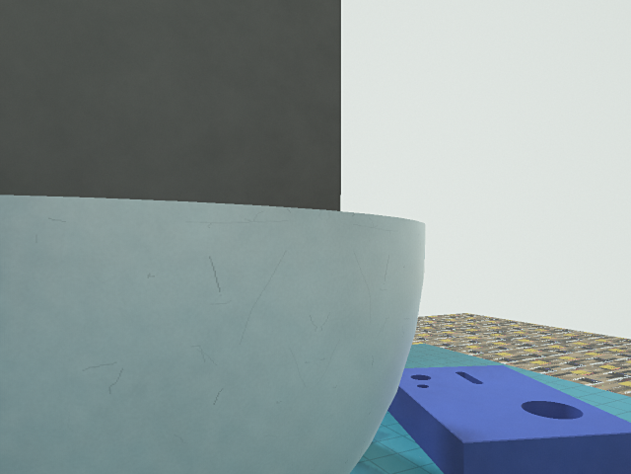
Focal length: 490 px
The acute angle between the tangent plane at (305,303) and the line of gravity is 9°.
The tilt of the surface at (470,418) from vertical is 90°.
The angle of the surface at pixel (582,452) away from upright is 0°.
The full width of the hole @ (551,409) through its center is 3.5 centimetres.
